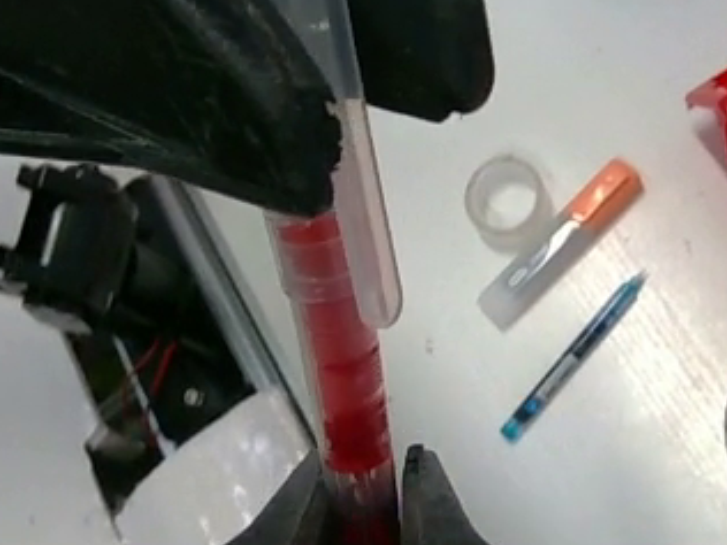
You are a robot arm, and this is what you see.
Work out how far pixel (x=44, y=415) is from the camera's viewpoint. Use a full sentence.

From the lens, pixel (x=44, y=415) is about 65 centimeters away.

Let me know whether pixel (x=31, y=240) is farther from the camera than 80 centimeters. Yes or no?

No

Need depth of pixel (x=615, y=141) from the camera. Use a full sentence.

Pixel (x=615, y=141) lies at roughly 54 centimeters from the camera.

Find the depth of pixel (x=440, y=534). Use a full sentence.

Pixel (x=440, y=534) sits 10 centimeters from the camera.

